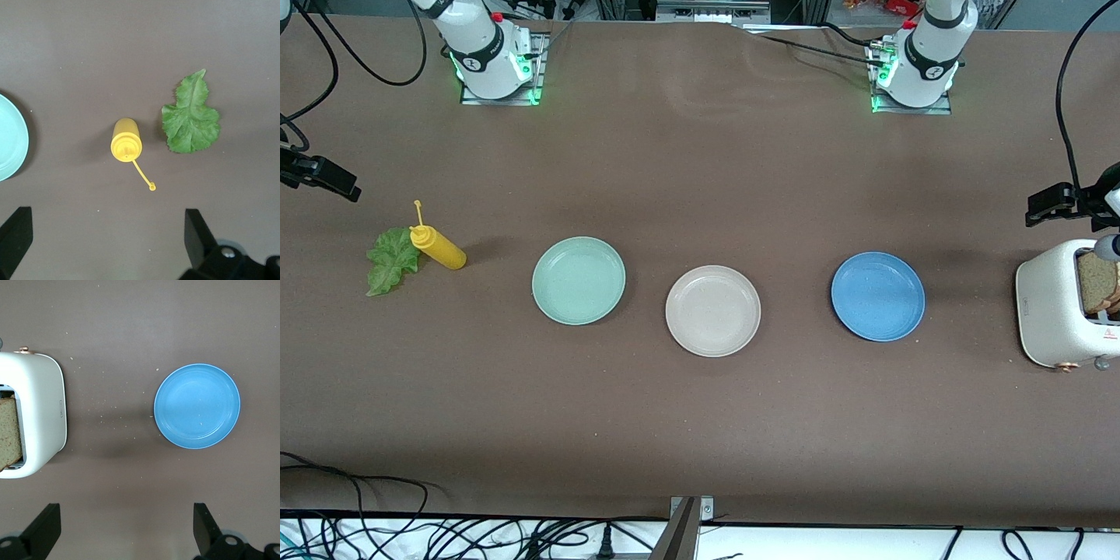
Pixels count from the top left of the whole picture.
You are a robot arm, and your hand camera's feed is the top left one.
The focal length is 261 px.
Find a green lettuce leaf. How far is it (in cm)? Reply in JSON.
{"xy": [190, 117], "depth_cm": 52.0}
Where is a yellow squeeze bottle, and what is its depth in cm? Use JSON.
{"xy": [126, 139], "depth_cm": 38.7}
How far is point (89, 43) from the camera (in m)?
0.499
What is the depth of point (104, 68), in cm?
50.8
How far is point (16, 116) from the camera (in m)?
0.509
